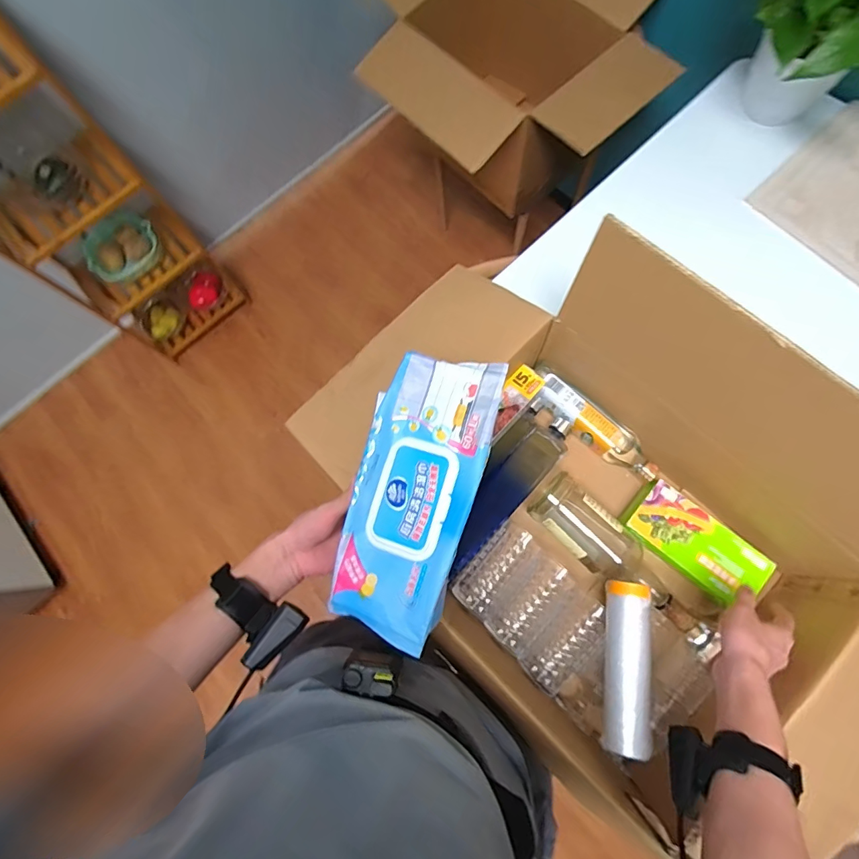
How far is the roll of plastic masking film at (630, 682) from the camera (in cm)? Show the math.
Endpoints: (626, 581), (625, 760)
Real size ≈ 22.8 cm
Apparent size = √((626 - 625)² + (760 - 581)²) = 179 px
Focal length ≈ 450 px
Distance = focal length × real size / apparent size = 450 × 22.8 / 179 = 57.3 cm
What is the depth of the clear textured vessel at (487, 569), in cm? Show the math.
Endpoints: (523, 528), (463, 607)
Real size ≈ 14.9 cm
Apparent size = √((523 - 463)² + (607 - 528)²) = 99 px
Distance = focal length × real size / apparent size = 450 × 14.9 / 99 = 67.7 cm
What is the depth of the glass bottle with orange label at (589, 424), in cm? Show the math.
Endpoints: (541, 389), (654, 474)
Real size ≈ 22.5 cm
Apparent size = √((654 - 541)² + (474 - 389)²) = 141 px
Distance = focal length × real size / apparent size = 450 × 22.5 / 141 = 71.8 cm
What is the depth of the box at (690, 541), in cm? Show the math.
Endpoints: (638, 498), (760, 594)
Real size ≈ 23.1 cm
Apparent size = √((760 - 638)² + (594 - 498)²) = 155 px
Distance = focal length × real size / apparent size = 450 × 23.1 / 155 = 67.1 cm
